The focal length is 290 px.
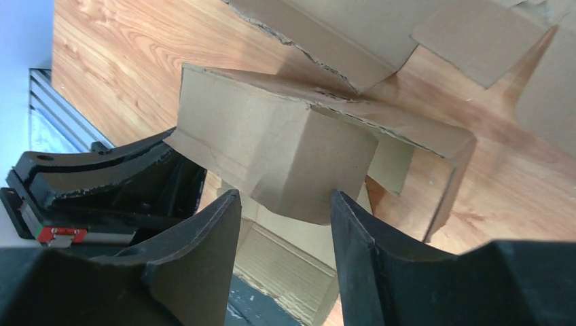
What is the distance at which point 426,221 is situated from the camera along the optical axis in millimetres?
233

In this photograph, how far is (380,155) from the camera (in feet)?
0.788

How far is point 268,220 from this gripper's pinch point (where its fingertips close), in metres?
0.174

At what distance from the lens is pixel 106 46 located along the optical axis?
1.283 feet

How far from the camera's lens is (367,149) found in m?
0.157

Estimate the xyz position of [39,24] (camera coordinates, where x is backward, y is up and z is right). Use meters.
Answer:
(-0.470, 0.223, -0.399)

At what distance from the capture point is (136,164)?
7.28 inches

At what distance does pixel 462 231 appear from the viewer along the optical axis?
0.221m

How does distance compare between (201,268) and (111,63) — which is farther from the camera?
(111,63)

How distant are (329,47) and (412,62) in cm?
6.2

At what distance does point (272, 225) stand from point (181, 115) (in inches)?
6.38

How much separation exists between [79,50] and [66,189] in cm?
38.2

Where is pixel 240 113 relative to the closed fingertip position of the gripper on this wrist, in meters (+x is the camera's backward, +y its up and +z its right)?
(-0.017, 0.045, -0.020)

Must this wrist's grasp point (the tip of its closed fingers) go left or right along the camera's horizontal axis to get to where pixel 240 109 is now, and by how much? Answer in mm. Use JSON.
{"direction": "left", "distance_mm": 19}

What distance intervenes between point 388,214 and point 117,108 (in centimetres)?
38.2

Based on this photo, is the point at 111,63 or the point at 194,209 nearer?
the point at 194,209

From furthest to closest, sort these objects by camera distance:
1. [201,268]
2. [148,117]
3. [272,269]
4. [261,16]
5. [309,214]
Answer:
[148,117] > [272,269] > [261,16] > [309,214] > [201,268]

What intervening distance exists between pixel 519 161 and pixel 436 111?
6.2 cm

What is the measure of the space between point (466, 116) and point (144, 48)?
35.2cm

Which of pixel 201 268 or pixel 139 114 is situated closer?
pixel 201 268

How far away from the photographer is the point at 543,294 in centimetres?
3.0

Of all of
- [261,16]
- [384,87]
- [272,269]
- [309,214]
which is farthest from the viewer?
[272,269]

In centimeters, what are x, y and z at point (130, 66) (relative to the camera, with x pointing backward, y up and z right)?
(-37.5, 12.3, -20.1)

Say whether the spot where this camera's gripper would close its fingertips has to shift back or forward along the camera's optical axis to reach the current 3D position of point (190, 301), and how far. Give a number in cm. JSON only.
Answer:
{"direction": "back", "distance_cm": 7.5}

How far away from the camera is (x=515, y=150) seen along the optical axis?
19.3cm

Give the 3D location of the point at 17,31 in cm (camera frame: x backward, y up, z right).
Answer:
(-45.8, 20.5, -42.3)

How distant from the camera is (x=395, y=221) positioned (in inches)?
9.69
